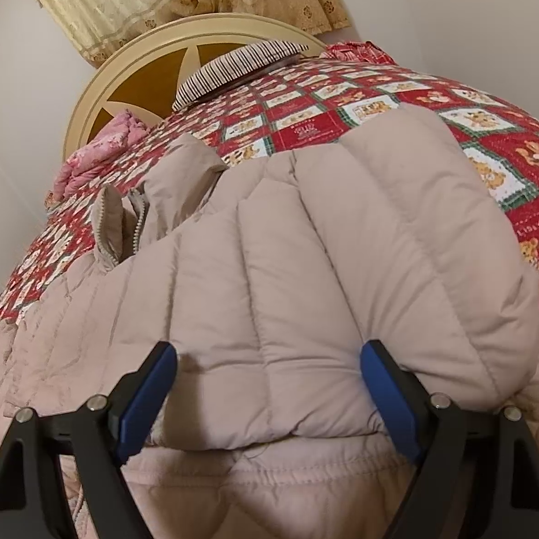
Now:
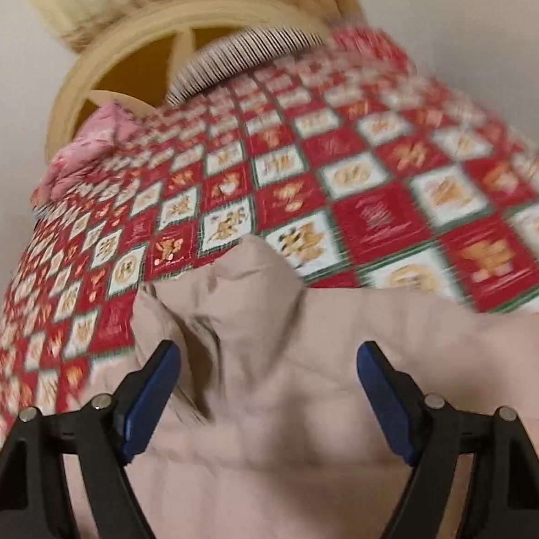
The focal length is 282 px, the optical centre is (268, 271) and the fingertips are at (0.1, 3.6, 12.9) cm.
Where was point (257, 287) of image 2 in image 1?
[183, 154]
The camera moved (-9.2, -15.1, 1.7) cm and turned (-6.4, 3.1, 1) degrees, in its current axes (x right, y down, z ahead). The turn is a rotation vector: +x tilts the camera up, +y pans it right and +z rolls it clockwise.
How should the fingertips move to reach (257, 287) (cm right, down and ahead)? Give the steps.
In image 1: (183, 154)
Lens distortion: too large to triangulate
Depth by eye ≈ 21.8 cm
Right of the camera = (x − centre x) × depth / focal length = (257 − 268) × 21.8 / 282 = -0.9 cm
Down from the camera = (y − centre y) × depth / focal length = (287 − 271) × 21.8 / 282 = 1.2 cm
From the fingertips = (right, down, depth) − fingertips = (-0.9, 1.2, 21.8) − (0.1, 3.6, 12.9) = (-1.0, -2.4, 8.9) cm
Is that point where the fingertips would close? no
